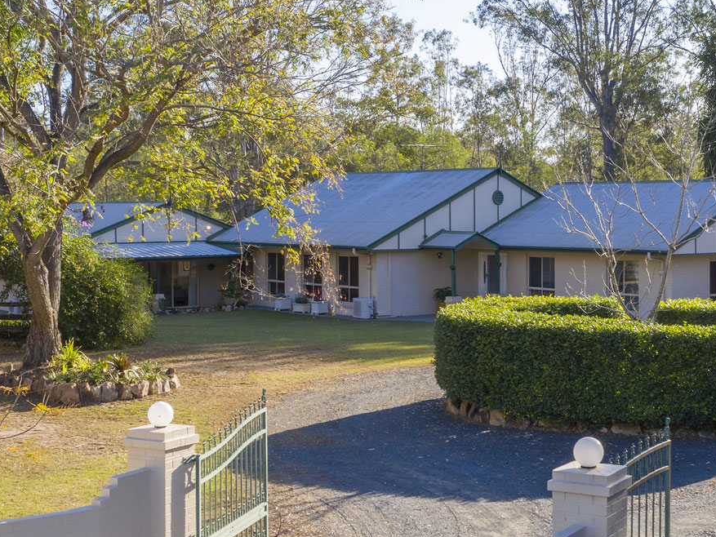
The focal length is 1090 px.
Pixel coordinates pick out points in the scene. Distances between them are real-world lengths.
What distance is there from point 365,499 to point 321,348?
14.2 metres

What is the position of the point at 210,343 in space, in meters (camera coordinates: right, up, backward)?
(-3.72, -1.95, -27.95)

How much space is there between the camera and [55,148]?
59.2ft

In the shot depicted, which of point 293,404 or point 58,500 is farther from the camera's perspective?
point 293,404

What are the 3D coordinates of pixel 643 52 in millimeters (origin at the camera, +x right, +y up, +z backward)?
(11839, 8895, -45014)

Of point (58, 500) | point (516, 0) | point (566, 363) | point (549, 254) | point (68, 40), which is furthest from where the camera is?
point (516, 0)

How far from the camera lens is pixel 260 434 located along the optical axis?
9.64 meters

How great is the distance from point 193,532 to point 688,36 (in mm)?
40639

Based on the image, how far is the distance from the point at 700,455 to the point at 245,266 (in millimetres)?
25860

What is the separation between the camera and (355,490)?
13.1m

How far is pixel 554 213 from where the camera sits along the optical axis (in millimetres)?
33215

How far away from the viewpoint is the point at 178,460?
27.1 feet

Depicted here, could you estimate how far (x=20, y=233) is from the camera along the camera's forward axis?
2026cm

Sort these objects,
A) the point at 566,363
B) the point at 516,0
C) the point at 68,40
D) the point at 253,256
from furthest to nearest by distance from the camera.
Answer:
the point at 516,0 > the point at 253,256 > the point at 68,40 > the point at 566,363

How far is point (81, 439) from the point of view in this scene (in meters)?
16.2

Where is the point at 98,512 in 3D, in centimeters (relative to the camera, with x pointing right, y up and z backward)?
(-185, -175, -782)

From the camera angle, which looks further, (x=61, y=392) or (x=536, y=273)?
(x=536, y=273)

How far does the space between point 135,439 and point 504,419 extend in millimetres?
9154

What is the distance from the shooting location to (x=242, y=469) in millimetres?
9304

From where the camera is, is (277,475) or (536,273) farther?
(536,273)

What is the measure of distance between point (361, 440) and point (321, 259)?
5.46 meters

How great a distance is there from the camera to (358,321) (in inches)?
1326

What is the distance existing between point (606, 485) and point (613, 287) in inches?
590
